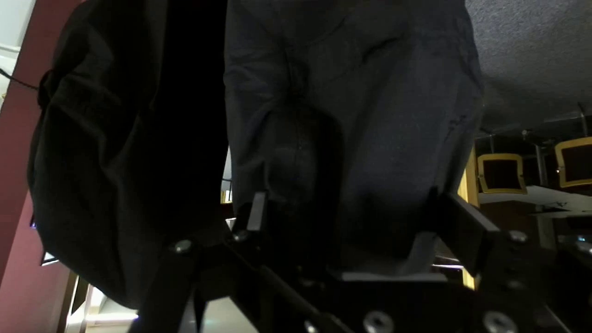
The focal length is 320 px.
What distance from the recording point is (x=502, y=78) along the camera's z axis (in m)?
2.873

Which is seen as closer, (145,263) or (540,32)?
(145,263)

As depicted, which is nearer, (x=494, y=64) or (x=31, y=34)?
(x=31, y=34)

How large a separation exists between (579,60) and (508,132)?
162.4cm

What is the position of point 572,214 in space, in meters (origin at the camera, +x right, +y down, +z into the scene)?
(5.439, 0.936, 6.129)

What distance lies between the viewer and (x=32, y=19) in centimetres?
144.1

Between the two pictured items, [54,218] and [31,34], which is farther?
[31,34]

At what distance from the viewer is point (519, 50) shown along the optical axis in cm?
247.6

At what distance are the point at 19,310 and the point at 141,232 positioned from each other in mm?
1758

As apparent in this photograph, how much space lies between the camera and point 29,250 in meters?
1.459

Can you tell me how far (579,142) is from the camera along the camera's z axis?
312.9cm

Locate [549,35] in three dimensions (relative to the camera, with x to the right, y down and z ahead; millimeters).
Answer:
(1870, -948, 2296)

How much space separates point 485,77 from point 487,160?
3.700 ft

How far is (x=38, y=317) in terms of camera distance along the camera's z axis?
1.787 m

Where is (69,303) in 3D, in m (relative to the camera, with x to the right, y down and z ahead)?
(-1.802, 1.114, 2.569)

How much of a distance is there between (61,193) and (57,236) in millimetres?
36

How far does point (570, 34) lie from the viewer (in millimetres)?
2280

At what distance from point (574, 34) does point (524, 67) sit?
1.429 ft

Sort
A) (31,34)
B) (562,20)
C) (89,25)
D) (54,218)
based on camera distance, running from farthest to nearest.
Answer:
(562,20), (31,34), (89,25), (54,218)

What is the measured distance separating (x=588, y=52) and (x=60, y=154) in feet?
11.262

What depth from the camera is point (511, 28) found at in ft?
7.410

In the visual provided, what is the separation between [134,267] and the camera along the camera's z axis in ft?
0.913

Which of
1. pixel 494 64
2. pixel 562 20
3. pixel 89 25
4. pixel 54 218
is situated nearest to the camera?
pixel 54 218
